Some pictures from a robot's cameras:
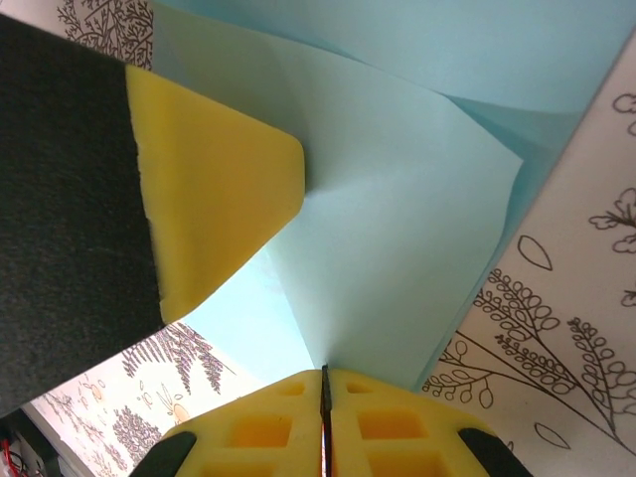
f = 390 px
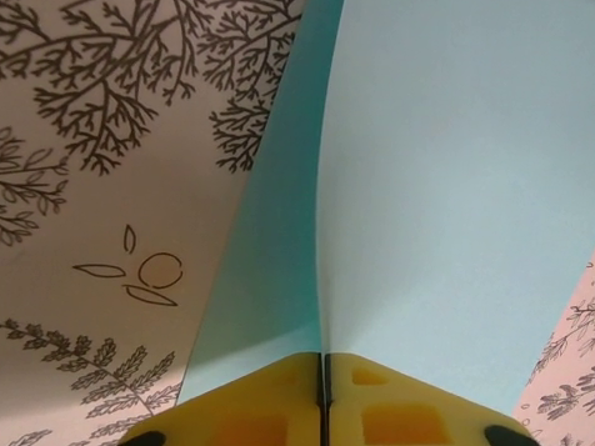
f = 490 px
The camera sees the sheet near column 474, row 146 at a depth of ten centimetres.
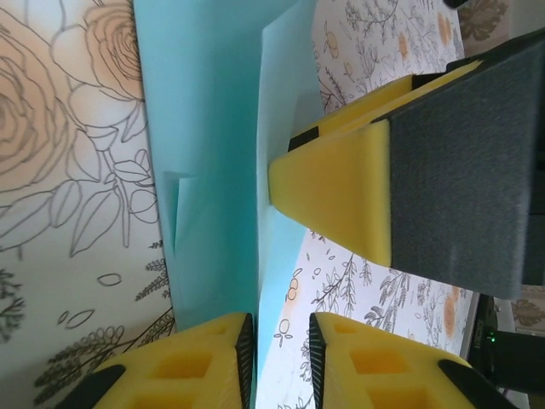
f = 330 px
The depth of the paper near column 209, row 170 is eleven centimetres.
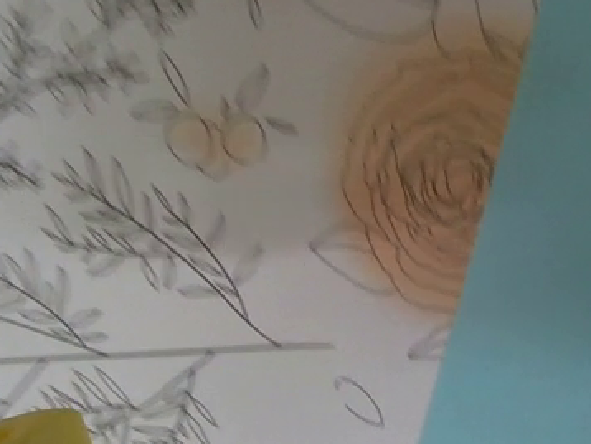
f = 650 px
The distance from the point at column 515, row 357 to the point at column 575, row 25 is five centimetres.
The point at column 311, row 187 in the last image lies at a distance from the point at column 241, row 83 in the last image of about two centimetres.
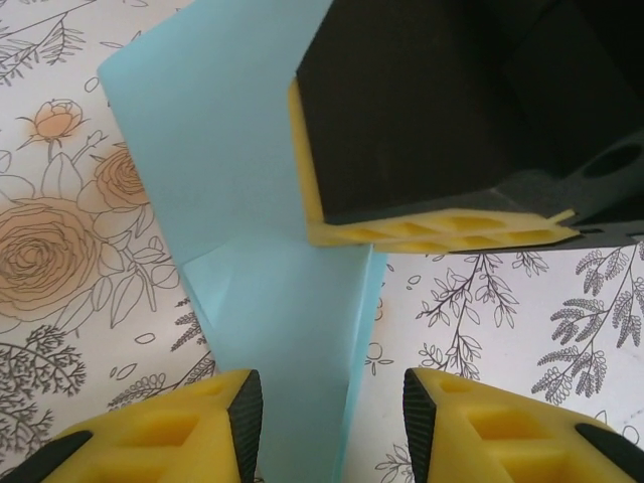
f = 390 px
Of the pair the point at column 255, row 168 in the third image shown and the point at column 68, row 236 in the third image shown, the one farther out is the point at column 255, row 168 in the third image shown.
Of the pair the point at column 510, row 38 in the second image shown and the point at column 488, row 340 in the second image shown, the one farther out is the point at column 488, row 340 in the second image shown.
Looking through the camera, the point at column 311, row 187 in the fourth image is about eleven centimetres away.
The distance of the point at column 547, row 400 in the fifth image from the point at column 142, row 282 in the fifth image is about fourteen centimetres.
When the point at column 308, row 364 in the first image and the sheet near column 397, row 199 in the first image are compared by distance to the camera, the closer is the sheet near column 397, row 199 in the first image.
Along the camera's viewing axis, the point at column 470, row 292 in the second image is thirteen centimetres out.
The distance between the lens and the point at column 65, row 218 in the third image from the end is seven centimetres.
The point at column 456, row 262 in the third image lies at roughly eight centimetres from the camera.
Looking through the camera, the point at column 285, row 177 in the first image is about eight centimetres away.
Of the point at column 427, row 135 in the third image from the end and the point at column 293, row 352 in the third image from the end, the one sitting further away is the point at column 293, row 352 in the third image from the end.
